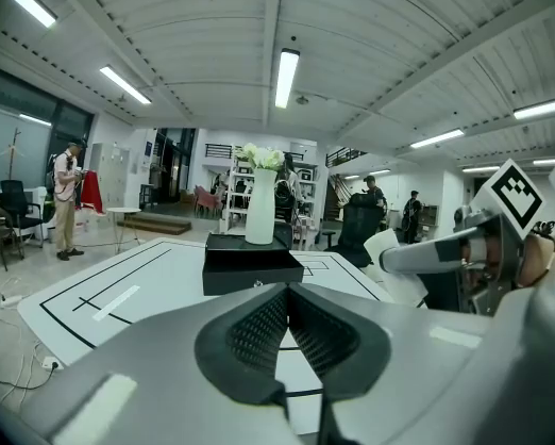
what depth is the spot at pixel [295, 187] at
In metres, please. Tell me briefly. Depth: 1.77 m.
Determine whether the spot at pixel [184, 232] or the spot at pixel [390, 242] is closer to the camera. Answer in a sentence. The spot at pixel [390, 242] is nearer the lens.
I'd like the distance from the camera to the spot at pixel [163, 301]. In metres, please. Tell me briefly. 0.28 m.
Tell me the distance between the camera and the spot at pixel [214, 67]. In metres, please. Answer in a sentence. The depth is 1.74 m.
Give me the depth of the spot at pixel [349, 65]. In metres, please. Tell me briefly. Estimated at 1.45 m.
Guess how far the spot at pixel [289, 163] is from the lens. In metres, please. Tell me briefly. 1.83 m from the camera.
